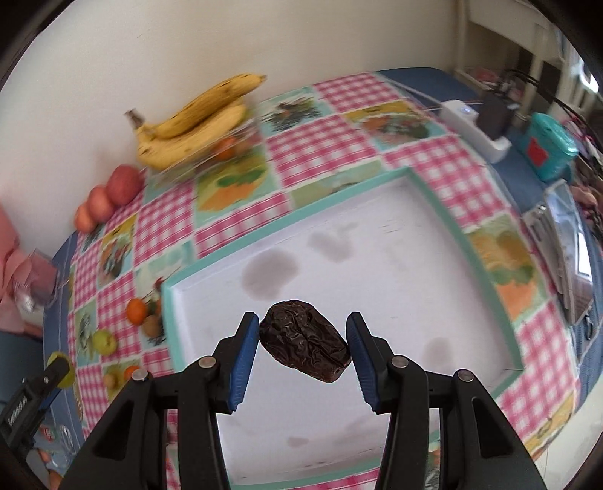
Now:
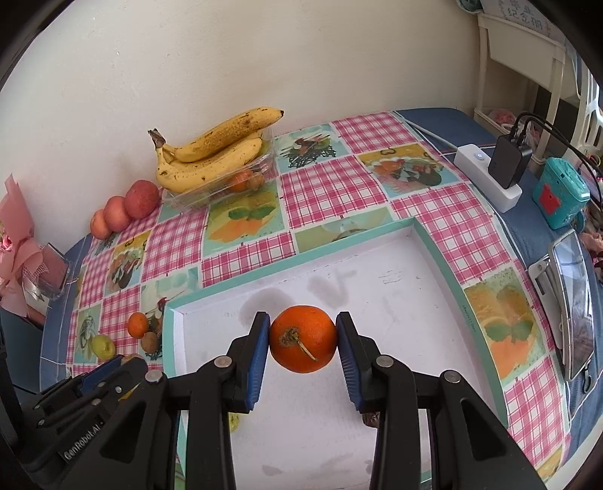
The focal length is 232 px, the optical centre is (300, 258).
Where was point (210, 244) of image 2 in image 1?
[202, 215]
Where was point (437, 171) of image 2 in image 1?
[425, 125]
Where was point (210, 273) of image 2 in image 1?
[205, 243]
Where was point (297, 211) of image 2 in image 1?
[288, 171]
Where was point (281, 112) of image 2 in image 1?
[261, 77]
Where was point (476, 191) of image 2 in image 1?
[465, 143]
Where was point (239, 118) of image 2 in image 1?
[219, 87]
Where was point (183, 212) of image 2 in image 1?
[169, 189]
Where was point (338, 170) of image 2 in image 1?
[325, 129]
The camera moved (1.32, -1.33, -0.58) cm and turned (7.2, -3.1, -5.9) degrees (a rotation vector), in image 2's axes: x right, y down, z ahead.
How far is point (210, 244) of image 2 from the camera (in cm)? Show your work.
Match in image 1: (202, 215)
Lens distortion: too large to triangulate
Depth by eye ≈ 29.2 cm
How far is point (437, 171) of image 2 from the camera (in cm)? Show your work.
Match in image 1: (425, 125)
Lens distortion: too large to triangulate
Depth by eye ≈ 26.6 cm
